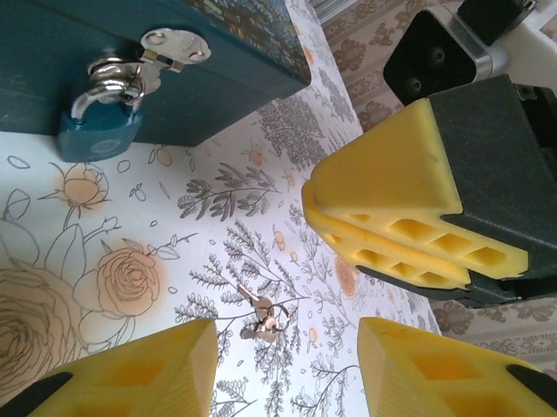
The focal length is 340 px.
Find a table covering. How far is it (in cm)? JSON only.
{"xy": [104, 286], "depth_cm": 12.1}
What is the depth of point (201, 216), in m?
0.179
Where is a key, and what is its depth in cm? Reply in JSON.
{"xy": [258, 314], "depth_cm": 18.8}
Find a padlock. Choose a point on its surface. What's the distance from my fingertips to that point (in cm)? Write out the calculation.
Where the fingertips would meet: at (283, 334), depth ≈ 9.3 cm
Padlock: at (101, 130), depth ≈ 11.3 cm
Forward = object depth - fingertip depth = 11.3 - 9.3 = 2.0 cm
Right of the fingertips ≈ -6.0 cm
Down from the fingertips ≈ -6.1 cm
Total distance = √(forward² + right² + down²) = √(2.0² + (-6.0)² + (-6.1)²) = 8.8 cm
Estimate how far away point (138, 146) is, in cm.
15.8
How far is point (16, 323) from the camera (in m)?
0.095
